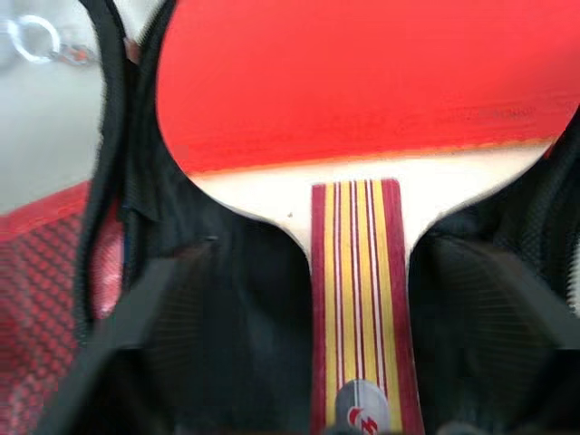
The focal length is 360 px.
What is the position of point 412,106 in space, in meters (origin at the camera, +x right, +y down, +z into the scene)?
(0.040, -0.035, 0.113)

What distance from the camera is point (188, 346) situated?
0.088 metres

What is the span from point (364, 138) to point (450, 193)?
0.102ft

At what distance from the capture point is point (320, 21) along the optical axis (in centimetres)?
12.9

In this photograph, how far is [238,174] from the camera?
0.121 metres

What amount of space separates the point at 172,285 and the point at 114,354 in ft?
0.059

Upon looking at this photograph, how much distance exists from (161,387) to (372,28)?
0.408ft

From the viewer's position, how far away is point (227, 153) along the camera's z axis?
12.3cm

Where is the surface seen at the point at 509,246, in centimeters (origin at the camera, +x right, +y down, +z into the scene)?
(6.7, 0.9, 10.7)

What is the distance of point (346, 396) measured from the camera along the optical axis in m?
0.084

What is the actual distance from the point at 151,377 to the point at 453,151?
0.099 metres

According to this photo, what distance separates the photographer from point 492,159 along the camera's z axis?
105mm

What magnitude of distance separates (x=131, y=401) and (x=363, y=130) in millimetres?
96

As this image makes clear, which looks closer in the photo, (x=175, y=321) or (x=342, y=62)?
(x=175, y=321)

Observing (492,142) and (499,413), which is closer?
(499,413)

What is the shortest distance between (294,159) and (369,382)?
69 mm

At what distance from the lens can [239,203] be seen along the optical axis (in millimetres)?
117

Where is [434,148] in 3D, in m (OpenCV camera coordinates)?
(0.045, -0.021, 0.108)

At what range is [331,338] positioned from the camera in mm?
90

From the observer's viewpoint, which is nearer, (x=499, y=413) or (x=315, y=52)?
(x=499, y=413)

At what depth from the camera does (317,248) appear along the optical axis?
0.336ft
